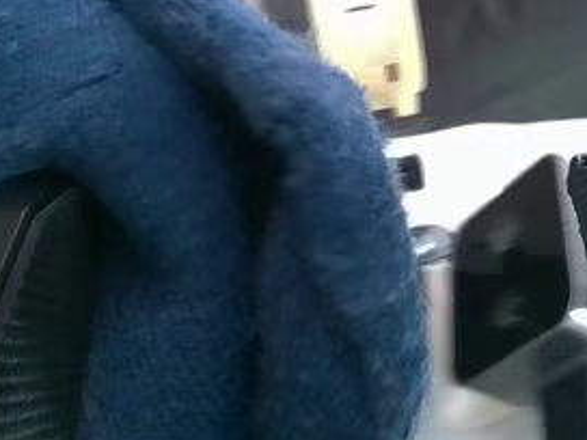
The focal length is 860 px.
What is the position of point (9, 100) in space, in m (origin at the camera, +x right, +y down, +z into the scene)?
(-0.031, -0.013, 0.090)

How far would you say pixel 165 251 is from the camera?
0.311ft

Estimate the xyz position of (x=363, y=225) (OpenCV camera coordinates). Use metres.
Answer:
(0.007, 0.000, 0.088)

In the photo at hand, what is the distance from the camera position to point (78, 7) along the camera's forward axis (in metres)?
0.09

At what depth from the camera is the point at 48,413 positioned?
0.08 m

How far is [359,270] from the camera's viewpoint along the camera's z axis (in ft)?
0.29

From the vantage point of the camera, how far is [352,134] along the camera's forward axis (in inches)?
3.48

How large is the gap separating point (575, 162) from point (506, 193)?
0.321 feet

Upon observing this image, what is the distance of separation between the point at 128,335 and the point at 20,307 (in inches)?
1.03

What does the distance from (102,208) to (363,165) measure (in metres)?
0.03

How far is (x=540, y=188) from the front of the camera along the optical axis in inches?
7.42

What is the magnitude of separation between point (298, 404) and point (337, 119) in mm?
30

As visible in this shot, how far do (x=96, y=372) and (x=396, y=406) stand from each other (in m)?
0.04

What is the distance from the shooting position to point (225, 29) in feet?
0.31

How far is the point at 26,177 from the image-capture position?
0.298ft

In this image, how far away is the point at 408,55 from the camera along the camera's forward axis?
1.319 ft

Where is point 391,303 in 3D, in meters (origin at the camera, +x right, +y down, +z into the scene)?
(0.010, 0.008, 0.088)
